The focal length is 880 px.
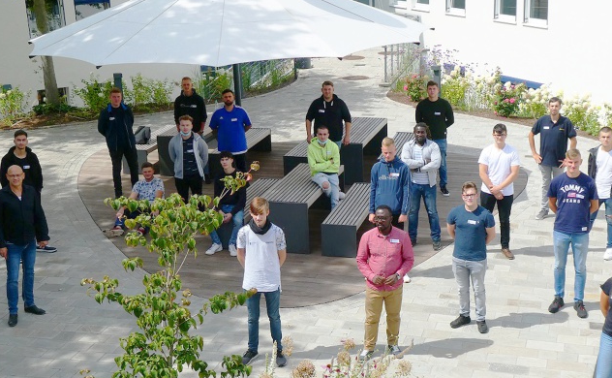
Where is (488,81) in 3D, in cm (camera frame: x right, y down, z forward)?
(418, -245, 2006)

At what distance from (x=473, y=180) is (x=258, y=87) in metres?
10.8

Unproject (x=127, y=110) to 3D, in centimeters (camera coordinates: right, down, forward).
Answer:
(-265, -116, 1323)

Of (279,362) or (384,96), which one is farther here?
(384,96)

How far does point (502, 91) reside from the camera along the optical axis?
1925cm

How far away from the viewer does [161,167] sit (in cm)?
1530

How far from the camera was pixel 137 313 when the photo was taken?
531cm

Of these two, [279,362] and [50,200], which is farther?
[50,200]

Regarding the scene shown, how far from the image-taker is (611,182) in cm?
1088

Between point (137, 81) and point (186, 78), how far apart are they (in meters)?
7.27

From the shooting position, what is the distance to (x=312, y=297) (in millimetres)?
10216

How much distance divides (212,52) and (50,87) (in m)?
10.8

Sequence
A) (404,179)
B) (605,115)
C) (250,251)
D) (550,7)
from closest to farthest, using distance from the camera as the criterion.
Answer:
(250,251) < (404,179) < (605,115) < (550,7)

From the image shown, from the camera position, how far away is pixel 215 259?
1148 cm

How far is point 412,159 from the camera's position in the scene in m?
11.2

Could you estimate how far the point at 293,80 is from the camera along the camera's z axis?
25349mm

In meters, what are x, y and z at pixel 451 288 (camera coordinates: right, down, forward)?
(1.72, 1.17, 10.33)

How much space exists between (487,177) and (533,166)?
4.46m

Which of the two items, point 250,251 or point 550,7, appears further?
point 550,7

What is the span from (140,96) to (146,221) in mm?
15807

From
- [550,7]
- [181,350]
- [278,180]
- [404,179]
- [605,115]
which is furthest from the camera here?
[550,7]

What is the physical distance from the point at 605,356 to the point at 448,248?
4497 mm

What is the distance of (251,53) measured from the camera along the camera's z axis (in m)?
11.1
